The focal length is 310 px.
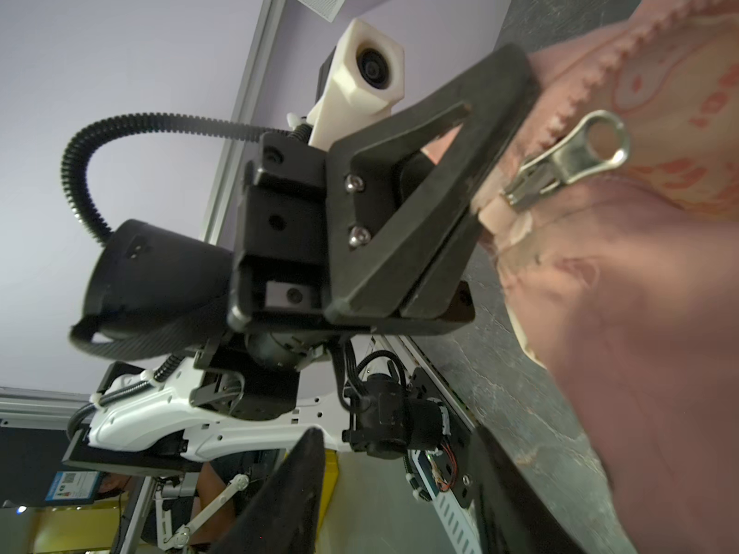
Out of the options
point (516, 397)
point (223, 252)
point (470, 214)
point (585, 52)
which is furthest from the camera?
point (516, 397)

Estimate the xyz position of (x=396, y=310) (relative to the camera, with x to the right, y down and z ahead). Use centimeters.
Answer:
(1.0, 1.1, 11.2)

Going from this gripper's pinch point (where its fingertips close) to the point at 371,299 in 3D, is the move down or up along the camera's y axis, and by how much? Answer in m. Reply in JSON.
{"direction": "up", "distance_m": 0.041}

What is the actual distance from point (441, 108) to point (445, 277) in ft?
0.16

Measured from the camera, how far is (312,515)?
9.2cm

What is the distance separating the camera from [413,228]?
0.08m

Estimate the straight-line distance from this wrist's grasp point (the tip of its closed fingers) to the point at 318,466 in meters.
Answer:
0.02

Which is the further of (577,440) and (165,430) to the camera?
(165,430)

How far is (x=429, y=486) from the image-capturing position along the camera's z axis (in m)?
0.44

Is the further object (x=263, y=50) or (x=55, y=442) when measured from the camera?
(x=55, y=442)

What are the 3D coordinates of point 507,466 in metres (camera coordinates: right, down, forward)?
(0.033, 0.042, 0.072)

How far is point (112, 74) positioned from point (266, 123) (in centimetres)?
20.9

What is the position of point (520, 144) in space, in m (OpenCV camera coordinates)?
(0.035, -0.028, 0.067)

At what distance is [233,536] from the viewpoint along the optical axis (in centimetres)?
6.5

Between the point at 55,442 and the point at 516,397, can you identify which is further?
the point at 55,442

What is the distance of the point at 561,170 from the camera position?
0.210 ft

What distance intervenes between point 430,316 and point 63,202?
632 millimetres

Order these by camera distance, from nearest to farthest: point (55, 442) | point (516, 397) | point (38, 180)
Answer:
point (516, 397)
point (38, 180)
point (55, 442)

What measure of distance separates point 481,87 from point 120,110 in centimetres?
61.0

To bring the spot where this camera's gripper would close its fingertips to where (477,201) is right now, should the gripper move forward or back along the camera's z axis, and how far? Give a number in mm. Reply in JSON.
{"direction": "back", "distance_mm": 19}

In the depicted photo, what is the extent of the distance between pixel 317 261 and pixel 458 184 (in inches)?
2.24

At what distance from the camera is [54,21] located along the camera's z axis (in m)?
0.45

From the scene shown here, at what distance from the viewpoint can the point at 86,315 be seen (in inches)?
5.48

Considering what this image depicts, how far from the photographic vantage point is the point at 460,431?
404mm

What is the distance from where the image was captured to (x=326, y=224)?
117 millimetres

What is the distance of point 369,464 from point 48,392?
1.850ft

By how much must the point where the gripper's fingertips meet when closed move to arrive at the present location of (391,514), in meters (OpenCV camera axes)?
(0.031, 0.308, 0.412)
